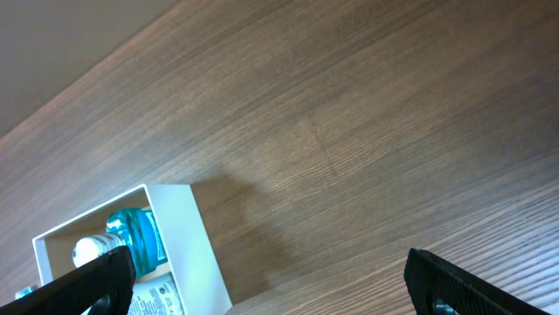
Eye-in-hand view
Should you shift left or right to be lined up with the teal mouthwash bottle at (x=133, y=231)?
Left.

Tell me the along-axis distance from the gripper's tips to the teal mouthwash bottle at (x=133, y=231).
Around 167 millimeters.

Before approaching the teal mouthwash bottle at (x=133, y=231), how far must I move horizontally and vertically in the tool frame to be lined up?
Left 154 millimeters, down 126 millimeters.

